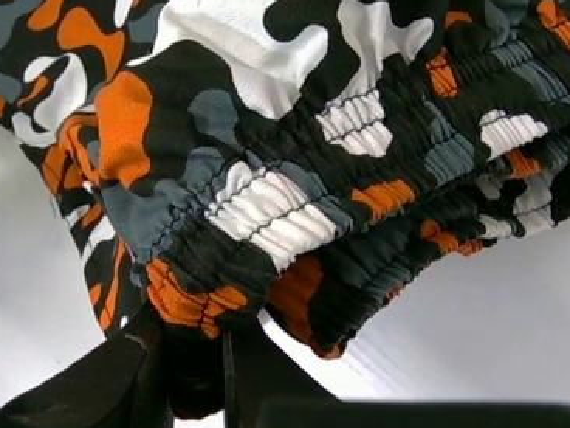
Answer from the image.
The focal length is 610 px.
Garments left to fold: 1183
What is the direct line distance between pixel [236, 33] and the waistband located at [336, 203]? 4.2 centimetres
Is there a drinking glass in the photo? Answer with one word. No
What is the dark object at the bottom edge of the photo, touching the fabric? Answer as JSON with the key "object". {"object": "gripper"}
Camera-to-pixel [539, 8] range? 16.2 centimetres
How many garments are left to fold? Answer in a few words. 1183 garments
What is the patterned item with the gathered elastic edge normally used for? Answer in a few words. Wearing as clothing
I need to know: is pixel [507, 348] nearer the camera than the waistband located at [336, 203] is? No
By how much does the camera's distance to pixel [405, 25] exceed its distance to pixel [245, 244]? 2.7 centimetres
